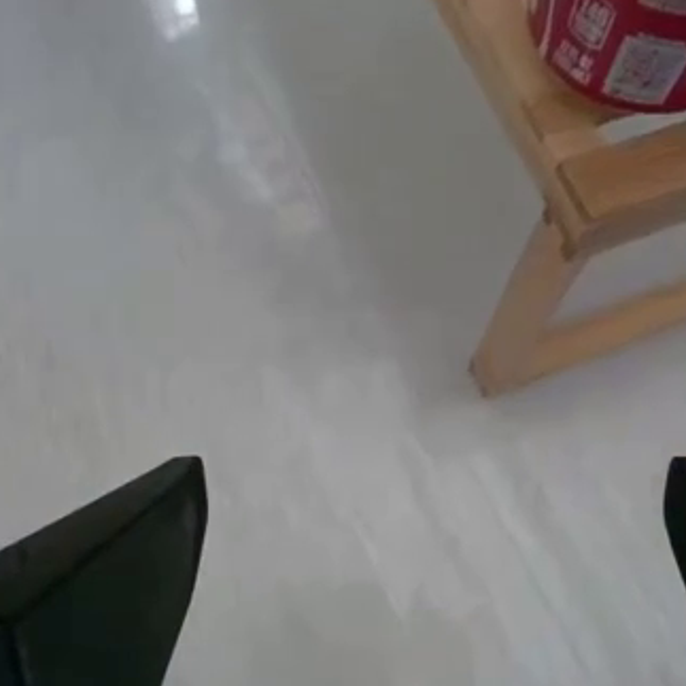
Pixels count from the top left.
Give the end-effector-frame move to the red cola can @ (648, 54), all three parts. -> 2.3 inches right, 2.8 inches up and 3.7 inches forward
